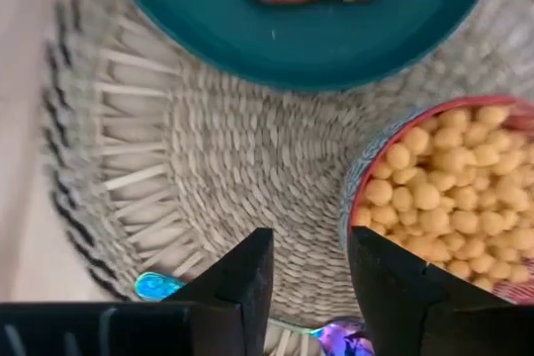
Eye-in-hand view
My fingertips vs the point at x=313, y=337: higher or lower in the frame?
The fingertips are higher in the frame.
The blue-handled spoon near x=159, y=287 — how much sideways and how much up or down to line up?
About 8.5 cm left and 7.0 cm down.
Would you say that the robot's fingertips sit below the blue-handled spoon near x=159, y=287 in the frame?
No.
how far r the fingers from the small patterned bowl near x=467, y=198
The small patterned bowl near x=467, y=198 is 8.7 cm away.
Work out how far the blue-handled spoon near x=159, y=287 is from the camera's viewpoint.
Maybe 18.9 cm.
